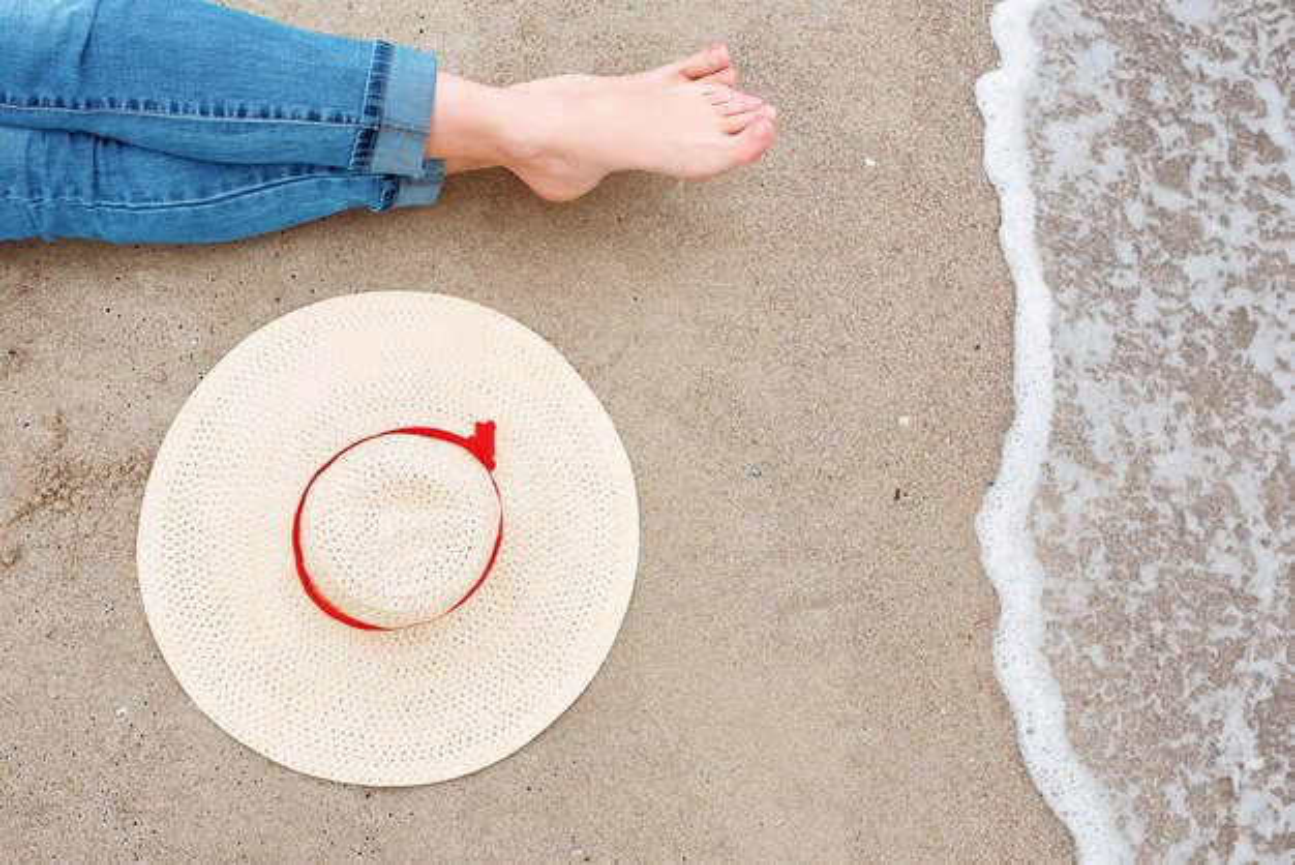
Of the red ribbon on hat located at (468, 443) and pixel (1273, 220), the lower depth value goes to the red ribbon on hat located at (468, 443).
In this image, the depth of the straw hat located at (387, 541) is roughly 141 cm.
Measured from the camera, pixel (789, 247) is 168 cm away.
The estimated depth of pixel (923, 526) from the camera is 165 cm.
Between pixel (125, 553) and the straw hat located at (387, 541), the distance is 30 cm.
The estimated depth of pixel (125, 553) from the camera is 157 cm.
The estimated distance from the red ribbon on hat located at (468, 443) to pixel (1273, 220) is 84 cm.
